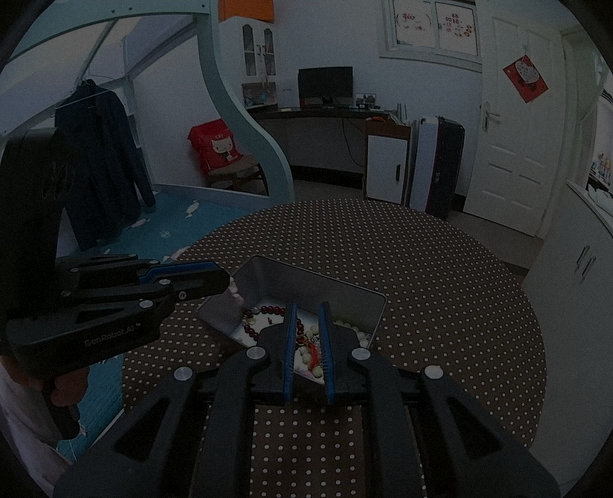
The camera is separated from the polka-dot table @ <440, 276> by twenty-nine centimetres.
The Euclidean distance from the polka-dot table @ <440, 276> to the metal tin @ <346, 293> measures seventeen centimetres.
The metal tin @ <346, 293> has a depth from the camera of twenty-one centimetres.
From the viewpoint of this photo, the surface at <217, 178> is one hundred sixty-six centimetres away.
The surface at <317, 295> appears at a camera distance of twenty-three centimetres.
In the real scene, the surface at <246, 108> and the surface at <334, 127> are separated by eighty-four centimetres, point to point.
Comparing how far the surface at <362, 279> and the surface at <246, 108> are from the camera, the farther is the surface at <246, 108>.
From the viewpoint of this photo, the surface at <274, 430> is sixteen centimetres away.
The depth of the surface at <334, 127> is two hundred three centimetres.
